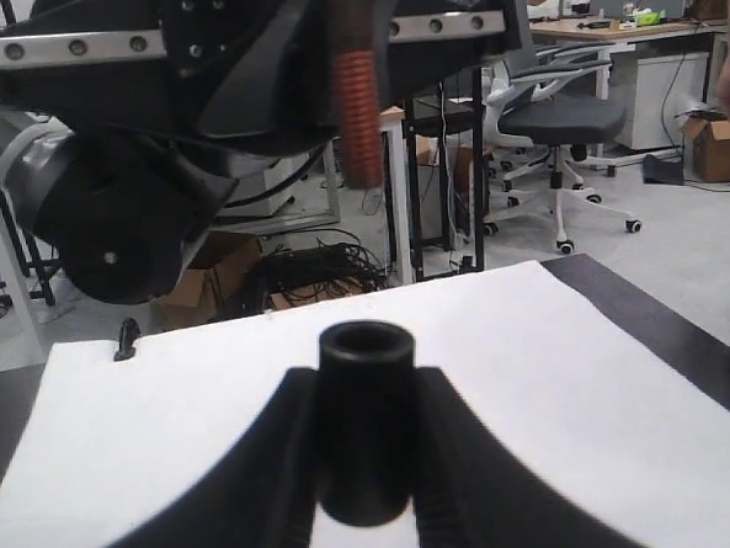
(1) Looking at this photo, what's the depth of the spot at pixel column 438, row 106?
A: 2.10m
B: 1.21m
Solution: A
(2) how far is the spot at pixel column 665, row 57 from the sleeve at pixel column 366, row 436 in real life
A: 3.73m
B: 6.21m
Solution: A
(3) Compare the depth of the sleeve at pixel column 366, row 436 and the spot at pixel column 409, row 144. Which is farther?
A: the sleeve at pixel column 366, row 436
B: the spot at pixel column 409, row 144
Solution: B
